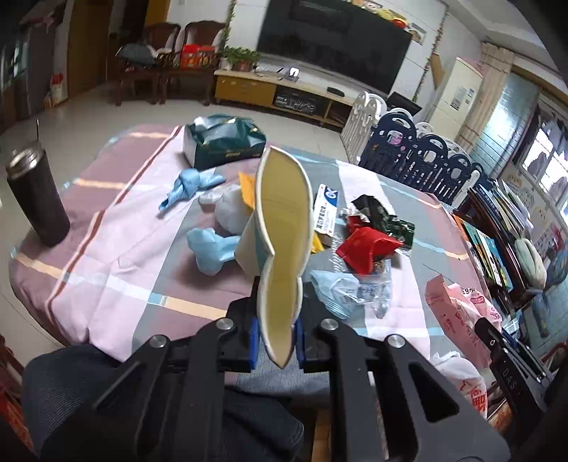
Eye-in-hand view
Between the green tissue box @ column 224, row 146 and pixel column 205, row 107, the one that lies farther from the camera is pixel column 205, row 107.
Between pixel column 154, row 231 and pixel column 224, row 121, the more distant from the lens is pixel column 224, row 121.
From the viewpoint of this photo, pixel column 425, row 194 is 60.9 centimetres away.
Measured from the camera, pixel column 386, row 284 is 29.8 centimetres away.
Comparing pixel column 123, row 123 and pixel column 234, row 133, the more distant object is pixel column 123, row 123.
